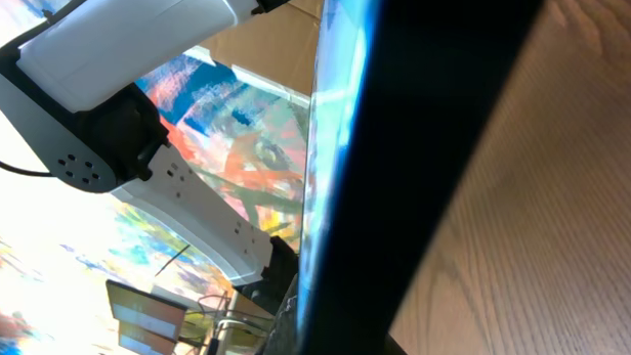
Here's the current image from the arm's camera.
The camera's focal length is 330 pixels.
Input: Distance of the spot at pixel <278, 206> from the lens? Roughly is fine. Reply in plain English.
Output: Close to 123cm.
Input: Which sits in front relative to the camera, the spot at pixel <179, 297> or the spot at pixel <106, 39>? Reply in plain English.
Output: The spot at pixel <106, 39> is in front.
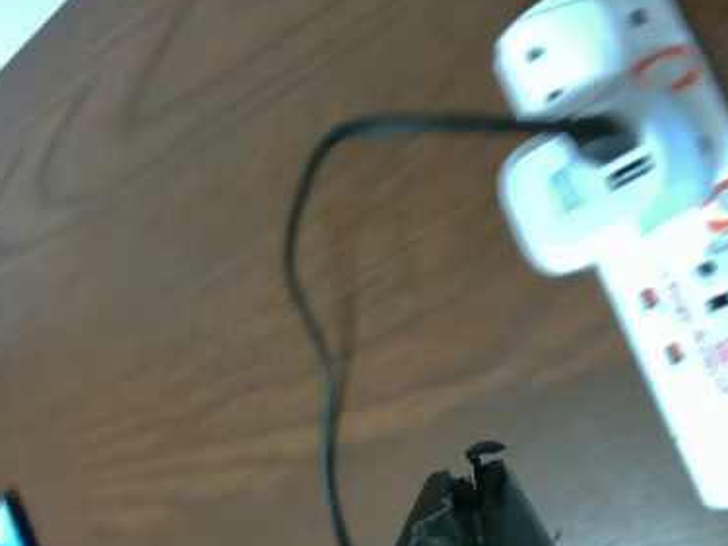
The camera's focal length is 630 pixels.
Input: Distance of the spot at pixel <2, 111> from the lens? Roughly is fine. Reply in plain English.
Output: Close to 51cm.
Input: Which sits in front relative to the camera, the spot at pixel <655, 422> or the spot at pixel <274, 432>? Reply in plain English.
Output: The spot at pixel <655, 422> is in front.
